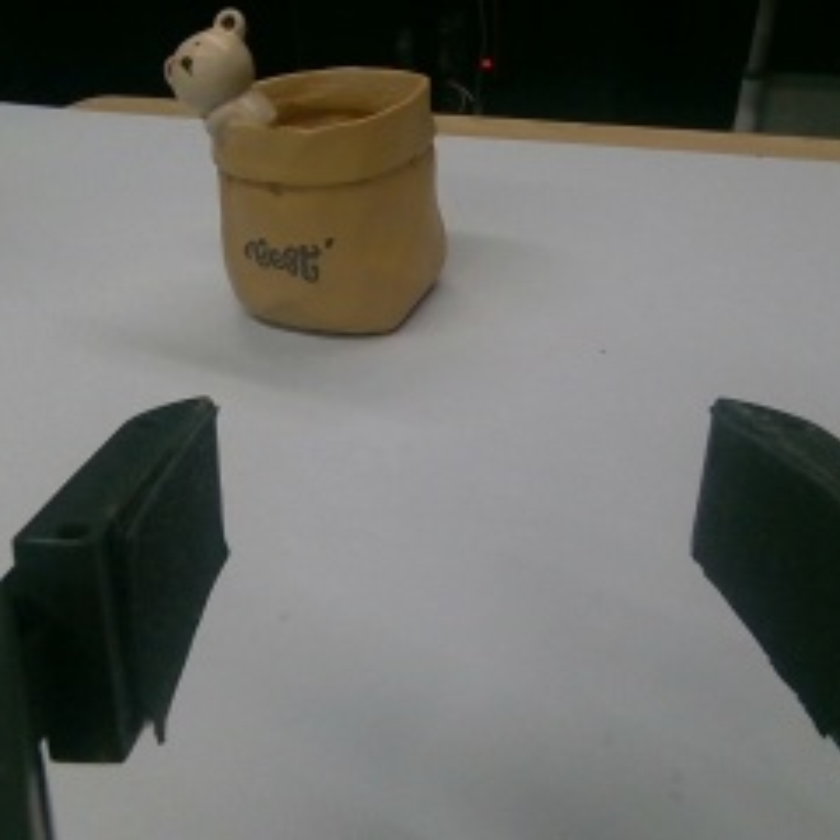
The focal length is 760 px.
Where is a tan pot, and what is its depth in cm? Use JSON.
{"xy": [330, 218], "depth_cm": 24.9}
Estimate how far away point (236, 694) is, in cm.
16.8
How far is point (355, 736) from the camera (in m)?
0.16
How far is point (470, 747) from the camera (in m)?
0.15
